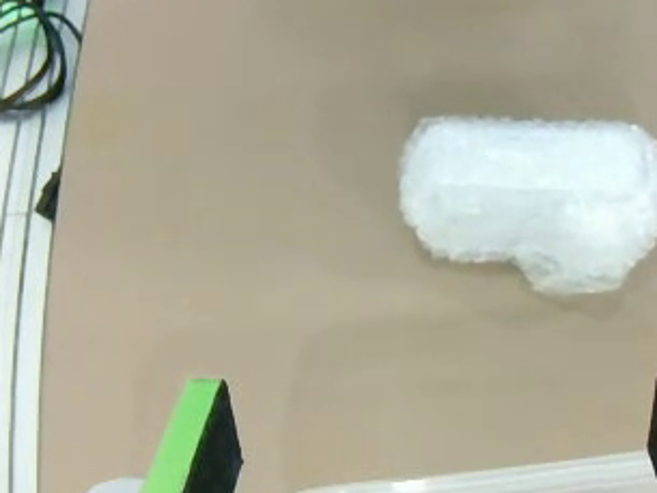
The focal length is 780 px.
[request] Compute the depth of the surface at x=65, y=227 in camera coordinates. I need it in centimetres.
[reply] Its depth is about 56.1 centimetres.
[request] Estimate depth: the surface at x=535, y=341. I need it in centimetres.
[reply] The depth is 47.5 centimetres.
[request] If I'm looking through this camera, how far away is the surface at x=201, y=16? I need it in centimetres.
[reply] It's 60.9 centimetres away.
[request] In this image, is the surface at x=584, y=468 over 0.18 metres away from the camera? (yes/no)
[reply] Yes.
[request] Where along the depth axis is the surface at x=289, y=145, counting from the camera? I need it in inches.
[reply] Around 21.7 inches.
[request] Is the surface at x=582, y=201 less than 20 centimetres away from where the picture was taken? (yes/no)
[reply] No.
